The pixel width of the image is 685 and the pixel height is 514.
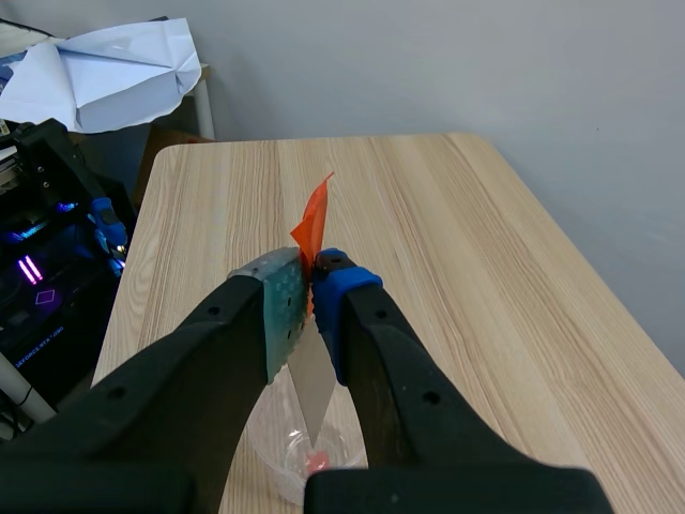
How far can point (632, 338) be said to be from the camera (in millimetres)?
467

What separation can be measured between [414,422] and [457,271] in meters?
0.485

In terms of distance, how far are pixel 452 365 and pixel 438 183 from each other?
0.325m

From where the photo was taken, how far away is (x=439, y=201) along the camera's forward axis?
63.0 centimetres

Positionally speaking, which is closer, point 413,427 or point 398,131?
point 413,427

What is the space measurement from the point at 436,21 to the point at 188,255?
53.1 cm

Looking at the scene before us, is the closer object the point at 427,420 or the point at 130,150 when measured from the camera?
the point at 427,420

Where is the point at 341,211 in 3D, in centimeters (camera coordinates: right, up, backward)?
(-1.1, 6.2, -60.5)

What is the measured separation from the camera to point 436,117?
2.553 ft

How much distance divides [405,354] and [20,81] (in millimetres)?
875

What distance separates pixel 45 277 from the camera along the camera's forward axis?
1039mm

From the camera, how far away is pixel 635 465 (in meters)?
0.369

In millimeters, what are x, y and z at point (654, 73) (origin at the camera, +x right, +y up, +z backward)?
(443, 263, -599)

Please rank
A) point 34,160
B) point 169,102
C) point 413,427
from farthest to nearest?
point 169,102 → point 34,160 → point 413,427

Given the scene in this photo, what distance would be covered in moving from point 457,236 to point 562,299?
0.153 metres

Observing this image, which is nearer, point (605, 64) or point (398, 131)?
point (605, 64)

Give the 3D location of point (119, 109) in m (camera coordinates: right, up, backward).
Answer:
(-0.395, 0.249, -0.712)

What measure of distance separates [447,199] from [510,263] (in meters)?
0.145

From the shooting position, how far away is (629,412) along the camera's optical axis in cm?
40.5

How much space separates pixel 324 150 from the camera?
722 millimetres

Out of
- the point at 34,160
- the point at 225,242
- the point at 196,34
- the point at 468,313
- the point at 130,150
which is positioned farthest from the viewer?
the point at 130,150

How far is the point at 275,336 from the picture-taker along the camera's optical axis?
0.110m

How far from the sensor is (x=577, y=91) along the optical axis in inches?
25.77
